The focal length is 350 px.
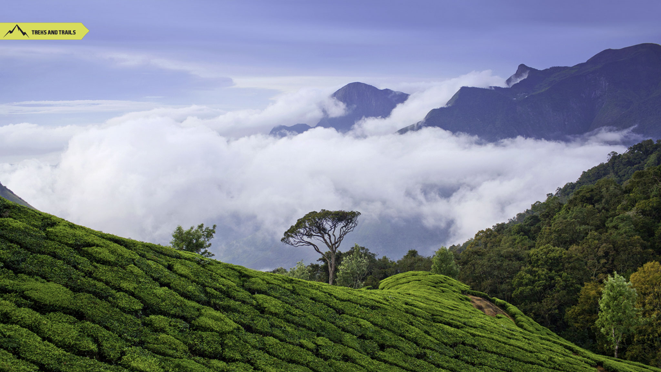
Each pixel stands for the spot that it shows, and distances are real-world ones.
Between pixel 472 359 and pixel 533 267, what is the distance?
164ft

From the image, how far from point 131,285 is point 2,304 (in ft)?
17.1

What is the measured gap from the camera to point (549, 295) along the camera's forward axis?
5844 cm

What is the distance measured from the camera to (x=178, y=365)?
15070 mm

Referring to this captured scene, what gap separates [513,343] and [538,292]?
3930 cm

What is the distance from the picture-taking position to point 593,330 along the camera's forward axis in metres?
48.4

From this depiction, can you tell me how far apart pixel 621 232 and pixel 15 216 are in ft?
306

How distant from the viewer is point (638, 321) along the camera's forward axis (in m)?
38.5

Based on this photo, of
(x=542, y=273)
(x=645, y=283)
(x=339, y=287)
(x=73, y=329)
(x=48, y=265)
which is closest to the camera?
(x=73, y=329)

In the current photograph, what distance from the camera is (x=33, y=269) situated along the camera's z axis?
53.2 feet

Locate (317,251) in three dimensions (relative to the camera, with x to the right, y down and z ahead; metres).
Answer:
(-2.40, 12.35, 65.50)

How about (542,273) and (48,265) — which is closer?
(48,265)

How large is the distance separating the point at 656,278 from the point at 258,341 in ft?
171

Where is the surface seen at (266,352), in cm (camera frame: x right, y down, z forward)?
(-336, 879, 1838)

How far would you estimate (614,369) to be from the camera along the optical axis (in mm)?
28250

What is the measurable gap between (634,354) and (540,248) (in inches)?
1117

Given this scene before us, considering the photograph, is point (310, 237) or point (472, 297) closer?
point (472, 297)

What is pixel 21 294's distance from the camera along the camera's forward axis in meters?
14.8

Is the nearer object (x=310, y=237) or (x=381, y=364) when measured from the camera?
(x=381, y=364)

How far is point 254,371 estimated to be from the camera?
54.3 feet

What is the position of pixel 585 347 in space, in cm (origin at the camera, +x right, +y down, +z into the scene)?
(3571, 2256, 4875)

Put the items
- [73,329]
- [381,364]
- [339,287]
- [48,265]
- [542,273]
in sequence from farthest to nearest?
[542,273] → [339,287] → [381,364] → [48,265] → [73,329]

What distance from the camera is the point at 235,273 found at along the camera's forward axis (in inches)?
981
